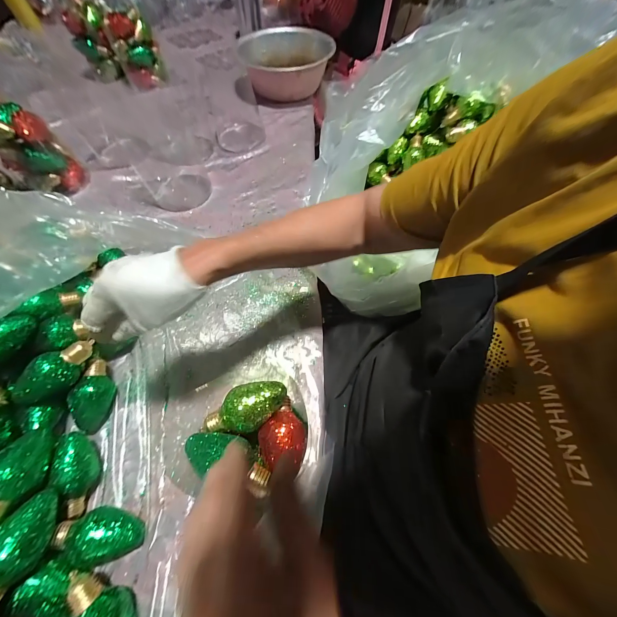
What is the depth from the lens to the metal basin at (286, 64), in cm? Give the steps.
Opposite edges: (237, 49), (336, 49)
Real size across the line of sight ~ 29.9 cm
Size in the image = 336 - 237 = 99 px
Focal length ~ 270 px
Distance from the camera = focal length * real size / size in the image = 270 * 29.9 / 99 = 81.5 cm
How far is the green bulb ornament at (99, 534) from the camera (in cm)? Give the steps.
Opposite edges: (62, 555), (143, 520)
Real size across the line of sight ~ 10.0 cm
Size in the image = sqrt((143 - 62)**2 + (555 - 520)**2) = 88 px
Distance from the camera = focal length * real size / size in the image = 270 * 10.0 / 88 = 30.7 cm
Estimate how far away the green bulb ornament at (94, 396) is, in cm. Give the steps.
Opposite edges: (99, 358), (89, 435)
Real size across the line of sight ~ 11.0 cm
Size in the image = sqrt((99 - 89)**2 + (435 - 358)**2) = 78 px
Distance from the camera = focal length * real size / size in the image = 270 * 11.0 / 78 = 38.1 cm
